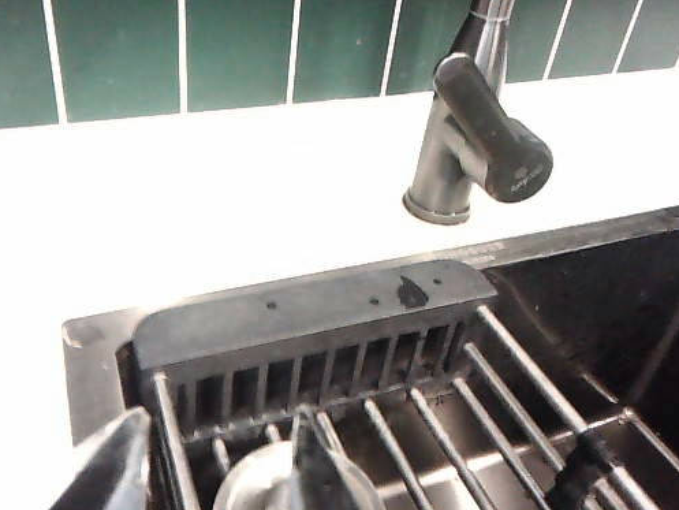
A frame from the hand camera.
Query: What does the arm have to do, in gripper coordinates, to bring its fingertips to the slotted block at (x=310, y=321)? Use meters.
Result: right: 0.024 meters, then down: 0.148 meters, then forward: 0.194 meters
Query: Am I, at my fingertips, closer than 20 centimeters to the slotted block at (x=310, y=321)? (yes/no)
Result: no
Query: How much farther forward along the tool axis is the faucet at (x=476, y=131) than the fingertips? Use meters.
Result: 0.256 meters
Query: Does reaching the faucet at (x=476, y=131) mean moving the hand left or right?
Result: right
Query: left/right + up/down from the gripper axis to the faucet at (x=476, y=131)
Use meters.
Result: right: 0.116 meters, then down: 0.063 meters
